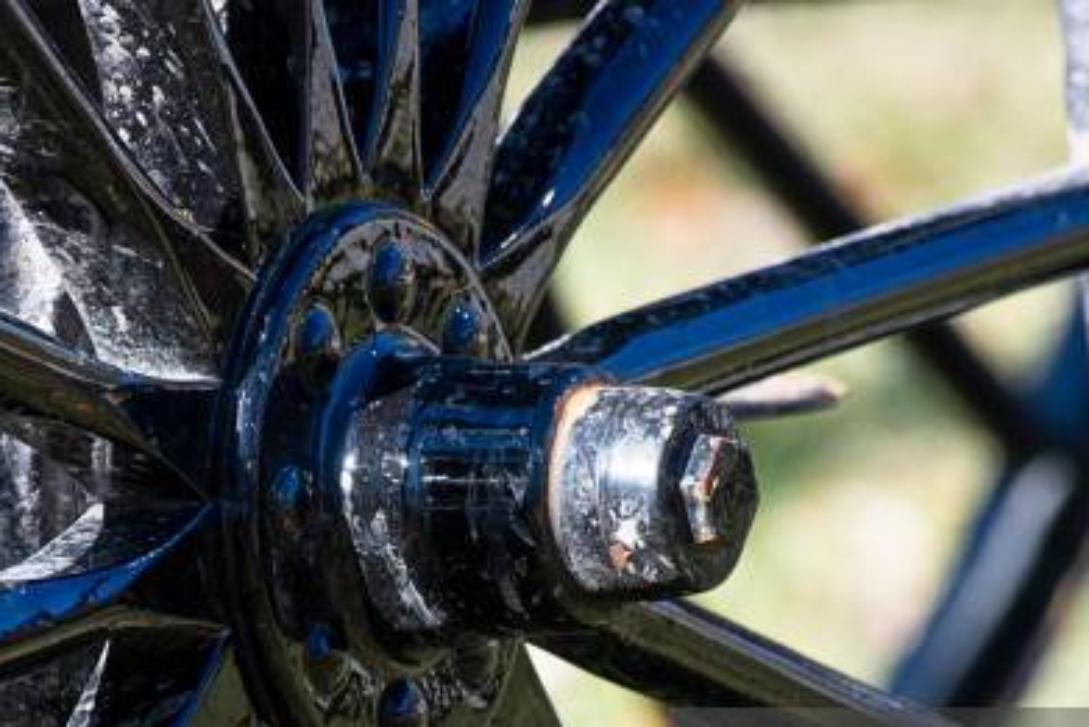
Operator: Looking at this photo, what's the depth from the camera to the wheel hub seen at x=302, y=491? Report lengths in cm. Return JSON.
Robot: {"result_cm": 116.8}
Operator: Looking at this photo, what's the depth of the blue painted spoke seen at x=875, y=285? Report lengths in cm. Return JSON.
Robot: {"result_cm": 136.4}
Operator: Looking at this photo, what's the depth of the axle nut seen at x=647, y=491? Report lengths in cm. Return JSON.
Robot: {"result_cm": 116.3}
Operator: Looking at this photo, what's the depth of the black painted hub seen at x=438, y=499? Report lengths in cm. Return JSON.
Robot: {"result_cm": 117.7}
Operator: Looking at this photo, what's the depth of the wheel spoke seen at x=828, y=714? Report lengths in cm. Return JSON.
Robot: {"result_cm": 136.6}
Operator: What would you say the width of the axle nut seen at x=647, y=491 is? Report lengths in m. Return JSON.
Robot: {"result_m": 0.060}
